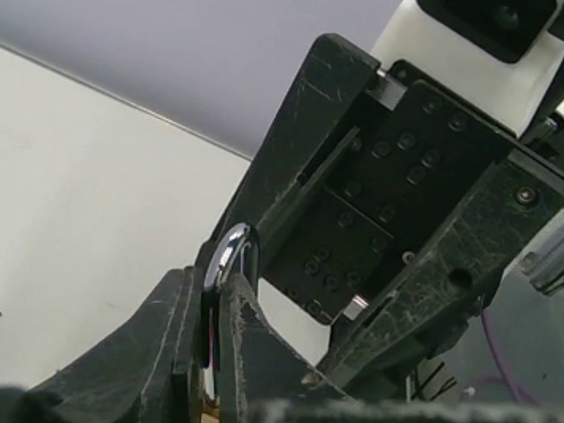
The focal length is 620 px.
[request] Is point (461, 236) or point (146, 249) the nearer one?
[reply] point (461, 236)
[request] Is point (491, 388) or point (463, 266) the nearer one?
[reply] point (463, 266)
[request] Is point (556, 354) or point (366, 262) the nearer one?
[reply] point (366, 262)
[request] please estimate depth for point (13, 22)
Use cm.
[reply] 79.0
